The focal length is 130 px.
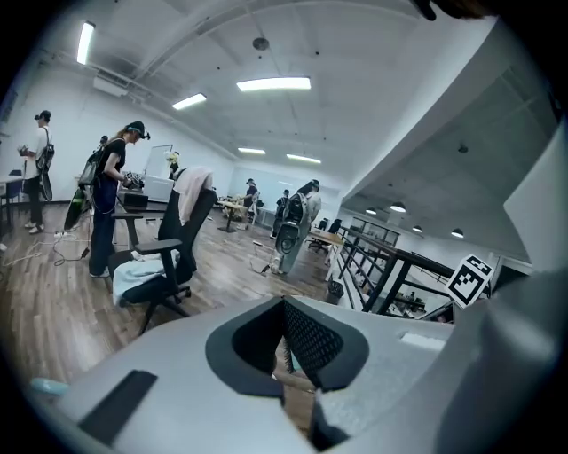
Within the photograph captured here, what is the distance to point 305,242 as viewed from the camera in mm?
4791

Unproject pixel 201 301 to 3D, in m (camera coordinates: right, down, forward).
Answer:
(-0.777, 0.690, 1.077)

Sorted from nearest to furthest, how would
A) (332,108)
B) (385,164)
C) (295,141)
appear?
1. (385,164)
2. (332,108)
3. (295,141)

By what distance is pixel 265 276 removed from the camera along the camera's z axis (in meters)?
1.904

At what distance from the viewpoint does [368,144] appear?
3.308 m

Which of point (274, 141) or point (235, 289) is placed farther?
point (274, 141)

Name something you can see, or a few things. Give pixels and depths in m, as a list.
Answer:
- office chair (164, 258): 0.542 m

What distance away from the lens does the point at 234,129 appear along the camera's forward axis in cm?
466.0

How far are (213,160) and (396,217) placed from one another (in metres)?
8.883

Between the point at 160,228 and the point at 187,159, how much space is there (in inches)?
176.91

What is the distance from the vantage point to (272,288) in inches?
65.42

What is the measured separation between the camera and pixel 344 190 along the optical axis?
4.819 meters

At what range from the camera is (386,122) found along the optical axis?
212.0 centimetres

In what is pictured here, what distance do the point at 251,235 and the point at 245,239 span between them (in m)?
0.516

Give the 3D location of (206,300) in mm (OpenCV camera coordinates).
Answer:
(-739, 694, 1113)

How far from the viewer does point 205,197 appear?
32.49 inches

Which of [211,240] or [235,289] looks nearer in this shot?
[235,289]

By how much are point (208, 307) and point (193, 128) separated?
531.2 centimetres
